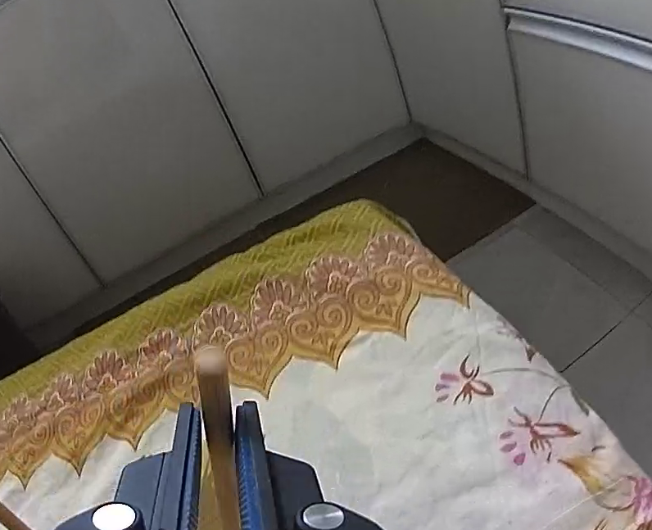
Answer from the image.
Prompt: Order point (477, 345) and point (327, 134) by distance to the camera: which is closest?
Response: point (477, 345)

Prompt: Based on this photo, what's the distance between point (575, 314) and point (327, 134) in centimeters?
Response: 65.1 cm

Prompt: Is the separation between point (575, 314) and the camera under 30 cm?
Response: no

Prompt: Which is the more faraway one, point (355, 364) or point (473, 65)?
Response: point (473, 65)

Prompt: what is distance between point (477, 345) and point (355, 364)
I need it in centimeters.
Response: 10.1 cm

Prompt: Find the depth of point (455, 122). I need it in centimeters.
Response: 102.2 cm

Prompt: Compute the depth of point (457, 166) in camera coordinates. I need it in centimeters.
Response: 114.1 cm

